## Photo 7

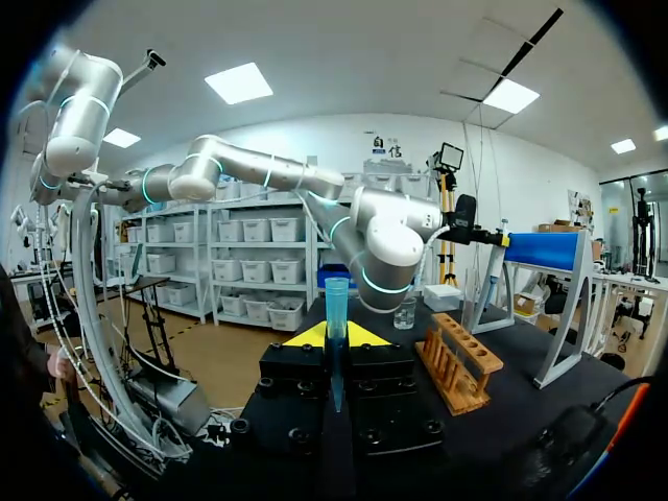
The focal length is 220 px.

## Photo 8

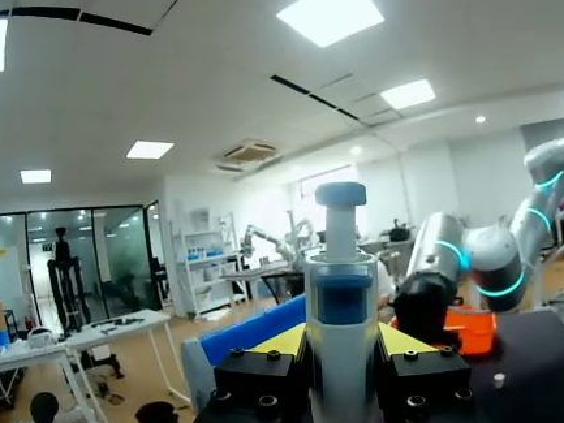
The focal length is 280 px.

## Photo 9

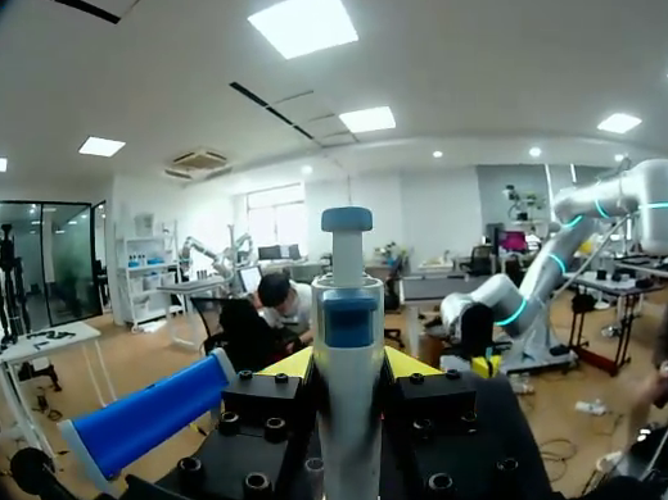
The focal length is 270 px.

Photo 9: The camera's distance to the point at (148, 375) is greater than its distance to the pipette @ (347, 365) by 6 feet.
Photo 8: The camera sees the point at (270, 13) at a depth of 5 feet.
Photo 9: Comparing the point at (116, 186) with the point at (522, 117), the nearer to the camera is the point at (522, 117).
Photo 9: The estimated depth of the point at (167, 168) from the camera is 13 feet.
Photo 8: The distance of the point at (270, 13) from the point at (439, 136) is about 13 feet.
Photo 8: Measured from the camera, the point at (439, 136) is 14 feet away.
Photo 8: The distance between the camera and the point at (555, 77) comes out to 6 feet.
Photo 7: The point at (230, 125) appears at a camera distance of 8 feet.
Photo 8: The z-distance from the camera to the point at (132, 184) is 16 feet.
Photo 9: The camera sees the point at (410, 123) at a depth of 10 feet.
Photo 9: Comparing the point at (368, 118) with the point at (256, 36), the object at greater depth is the point at (368, 118).
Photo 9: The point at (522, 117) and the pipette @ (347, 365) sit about 13 feet from each other.
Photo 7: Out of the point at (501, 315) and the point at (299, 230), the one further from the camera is the point at (299, 230).
